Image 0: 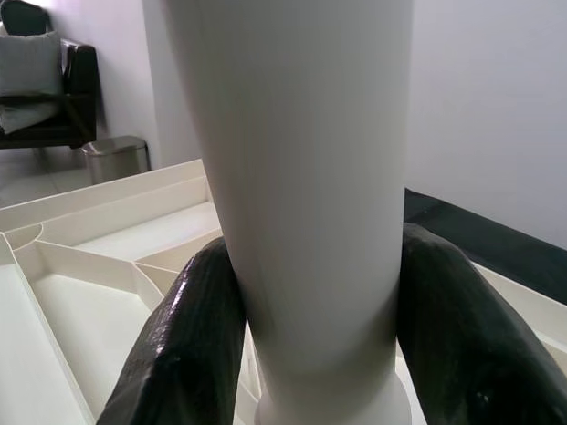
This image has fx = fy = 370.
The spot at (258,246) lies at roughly 6.5 cm from the camera.
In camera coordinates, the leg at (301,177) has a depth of 5.8 cm.
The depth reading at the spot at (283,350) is 7.6 cm.
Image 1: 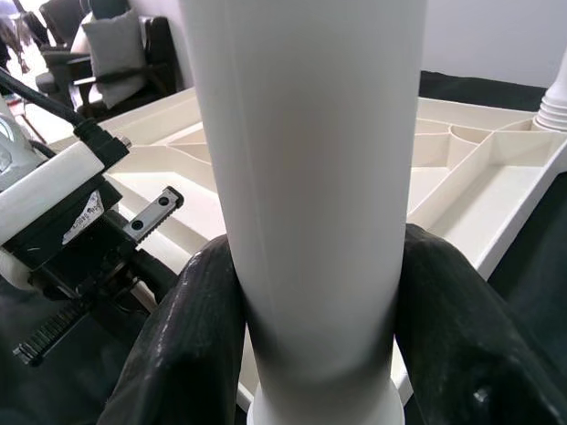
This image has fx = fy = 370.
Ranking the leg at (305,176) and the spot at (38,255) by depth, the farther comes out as the spot at (38,255).
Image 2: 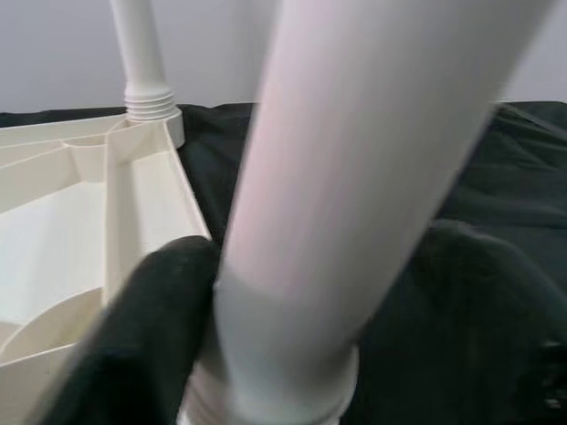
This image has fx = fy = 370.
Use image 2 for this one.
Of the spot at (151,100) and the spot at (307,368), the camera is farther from the spot at (151,100).
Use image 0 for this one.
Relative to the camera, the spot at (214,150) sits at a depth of 6.1 cm.
